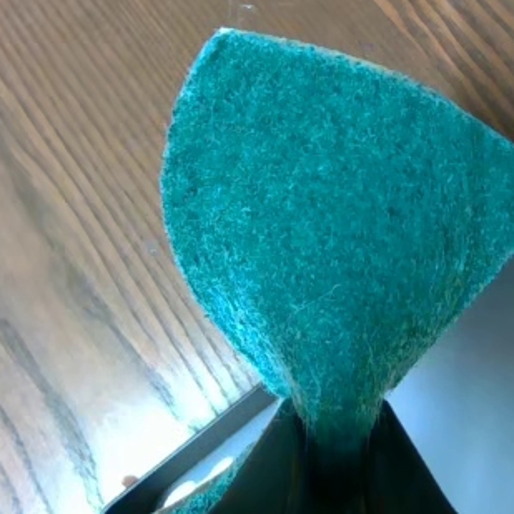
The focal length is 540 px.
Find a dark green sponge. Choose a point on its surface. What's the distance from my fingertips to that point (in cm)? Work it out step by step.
Where the fingertips would meet: at (329, 428), depth: about 9.5 cm
Dark green sponge: at (355, 203), depth: about 8.4 cm
Forward = object depth - fingertip depth = 8.4 - 9.5 = -1.1 cm
Right of the fingertips: about 0.4 cm
Down from the fingertips: about -3.9 cm
Distance = sqrt(forward^2 + right^2 + down^2) = sqrt((-1.1)^2 + 0.4^2 + (-3.9)^2) = 4.1 cm
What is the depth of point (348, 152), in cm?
8.5
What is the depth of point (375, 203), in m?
0.084
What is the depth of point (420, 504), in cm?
6.0
